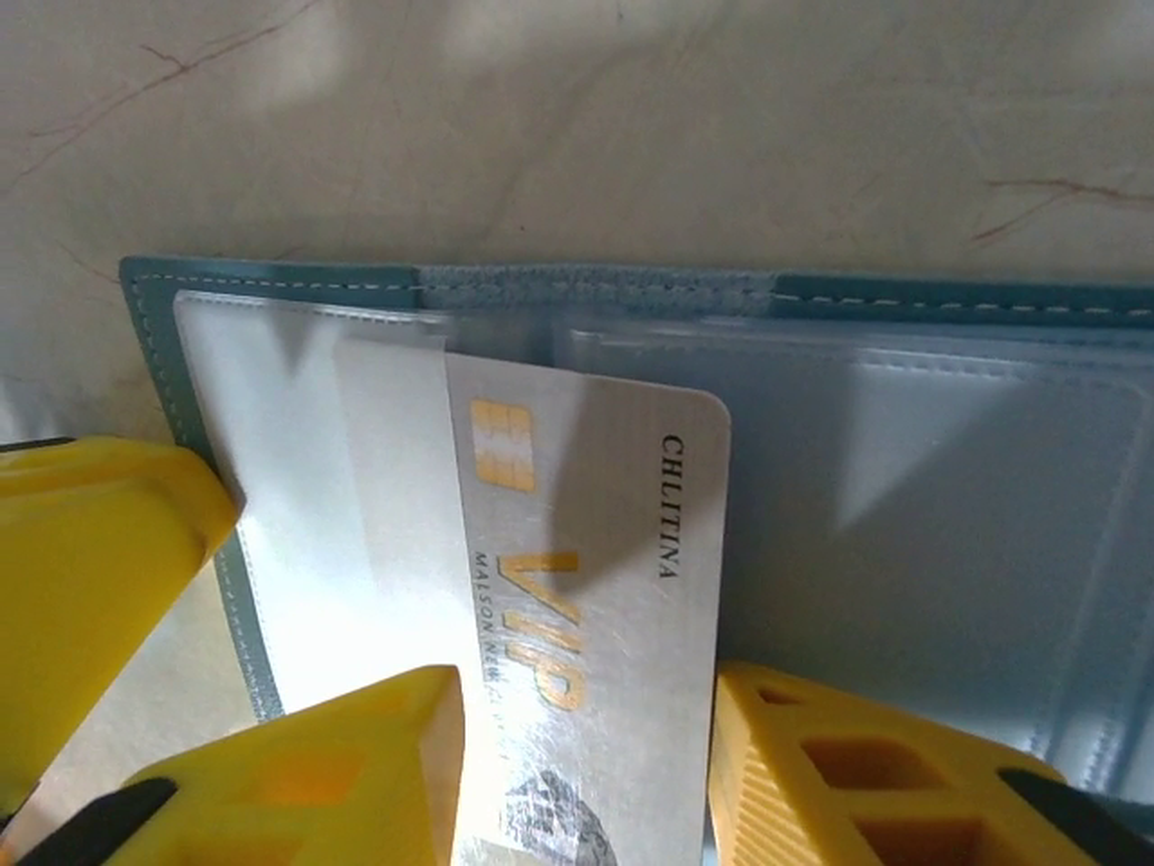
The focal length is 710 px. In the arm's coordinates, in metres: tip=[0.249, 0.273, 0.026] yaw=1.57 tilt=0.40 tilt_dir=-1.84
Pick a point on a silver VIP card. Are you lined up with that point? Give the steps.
Silver VIP card: at (595, 522)
Going straight down, the gripper lands at: (585, 693)
Offset right in the picture: about 0.002 m
Offset up in the picture: about 0.027 m
Picture right, in the arm's axes = (cos(yaw), sin(yaw)) = (cos(1.57), sin(1.57)) = (0.001, 1.000)
Picture up, in the arm's axes = (-sin(yaw), cos(yaw)) = (-1.000, 0.001)
Move = offset right * picture right + offset up * picture up = 0.002 * (0.001, 1.000) + 0.027 * (-1.000, 0.001) = (-0.027, 0.002) m
Goal = tip + move = (0.249, 0.273) + (-0.027, 0.002) = (0.222, 0.275) m
Length of the move = sqrt((-0.027)^2 + 0.002^2) = 0.027 m
Lined up (within 0.02 m)? 0.027 >= 0.02, so no
